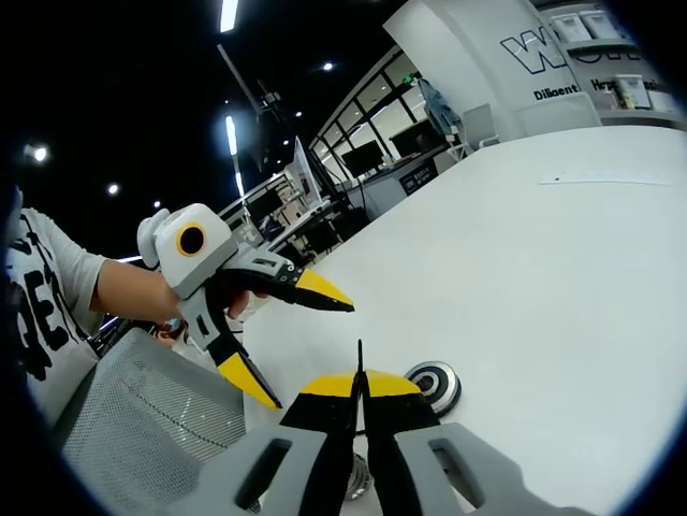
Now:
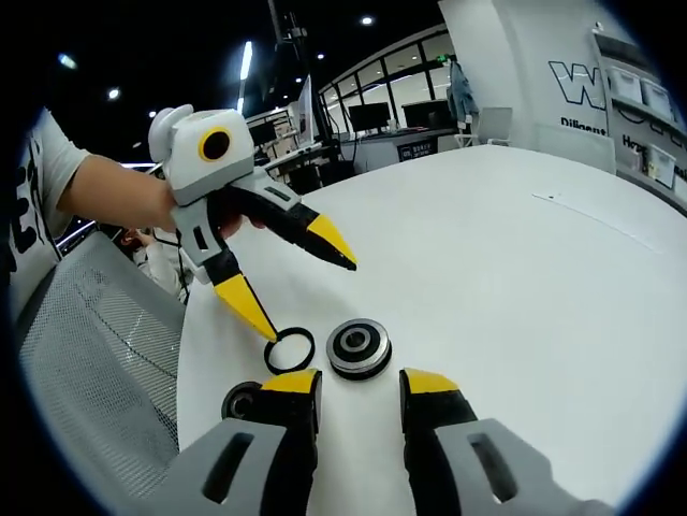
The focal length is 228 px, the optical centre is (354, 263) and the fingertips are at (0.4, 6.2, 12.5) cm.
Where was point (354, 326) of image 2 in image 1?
[421, 370]
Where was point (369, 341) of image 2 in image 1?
[438, 382]
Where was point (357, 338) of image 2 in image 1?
[427, 381]
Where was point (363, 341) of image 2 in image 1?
[432, 383]
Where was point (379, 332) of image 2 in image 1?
[445, 371]
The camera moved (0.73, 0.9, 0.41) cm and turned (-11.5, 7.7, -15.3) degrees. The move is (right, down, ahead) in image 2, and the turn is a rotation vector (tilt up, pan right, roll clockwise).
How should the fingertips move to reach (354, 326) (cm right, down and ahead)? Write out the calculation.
Same point in image 1: (421, 370)
Lens distortion: large, but it mostly cancels out here
Corrected for the turn = (421, 370) rotated by (11.5, -7.7, 15.3) degrees = (364, 326)
Disparity in x = 364 - 354 = 10 px
Pixels from centre = 364 - 354 = 10 px
Depth = (focal length · move right - pixels from centre · move ahead) / disparity = (228 · 0.73 - 10 · 0.41) / 10 = (166.44 - 4.1) / 10 = 162.34 / 10 = 16.2 cm
Right of the camera = (x - centre x) · depth / focal length = (354 - 354) · 16.2 / 228 = 0.0 cm
Down from the camera = (y - centre y) · depth / focal length = (326 - 263) · 16.2 / 228 = 4.5 cm
Offset = (right, down, depth) - fingertips = (0.0, 4.5, 16.2) - (0.4, 6.2, 12.5) = (-0.4, -1.7, 3.7) cm
Between the fingers? no
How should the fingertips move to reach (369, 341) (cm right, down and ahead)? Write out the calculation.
Same point in image 1: (438, 382)
Lens distortion: too large to triangulate
Depth ≈ 13.8 cm
Right of the camera ≈ 1.0 cm
Down from the camera ≈ 4.9 cm
Offset = (right, down, depth) - fingertips = (1.0, 4.9, 13.8) - (0.4, 6.2, 12.5) = (0.6, -1.3, 1.3) cm
Between the fingers? maybe
